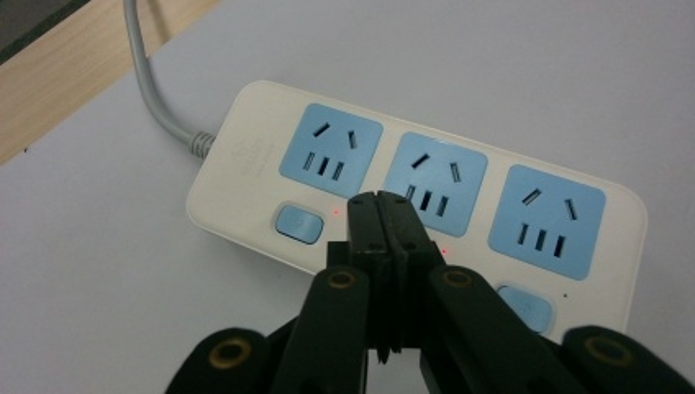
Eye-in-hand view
Q: Can you tell how far the spot at pixel (x=109, y=265) is from the camera? In inches, please.
A: 6.9 inches
Q: Can you tell how far the spot at pixel (x=454, y=164) is from the camera? In inches, please.
A: 5.4 inches
Q: Can you tell how far the spot at pixel (x=22, y=360) is from the camera? In inches, please.
A: 6.6 inches
Q: Can you tell how far the spot at pixel (x=559, y=79) is from the camera? In inches, please.
A: 6.9 inches
Q: Can you tell how far the spot at pixel (x=461, y=181) is from the camera? In inches, please.
A: 5.3 inches
Q: Can you tell how far the spot at pixel (x=486, y=171) is from the camera? In inches, please.
A: 5.3 inches
